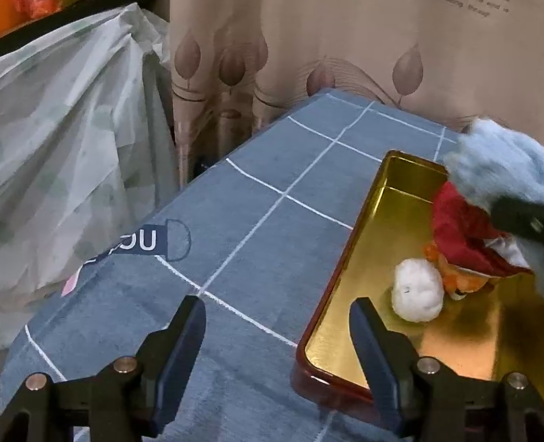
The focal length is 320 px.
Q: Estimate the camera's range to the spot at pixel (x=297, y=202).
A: 30.7 cm
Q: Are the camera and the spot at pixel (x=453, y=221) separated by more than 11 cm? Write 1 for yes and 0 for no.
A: 1
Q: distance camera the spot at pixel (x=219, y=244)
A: 26.7 cm
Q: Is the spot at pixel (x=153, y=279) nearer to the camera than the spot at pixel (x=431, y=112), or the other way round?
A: The spot at pixel (x=153, y=279)
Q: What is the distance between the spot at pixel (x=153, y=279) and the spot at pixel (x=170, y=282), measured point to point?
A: 1.5 cm
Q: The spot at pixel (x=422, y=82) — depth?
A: 42.5 cm
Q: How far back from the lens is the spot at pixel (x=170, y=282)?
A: 23.8 cm
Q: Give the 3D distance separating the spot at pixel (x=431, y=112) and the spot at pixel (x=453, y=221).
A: 32.1 cm
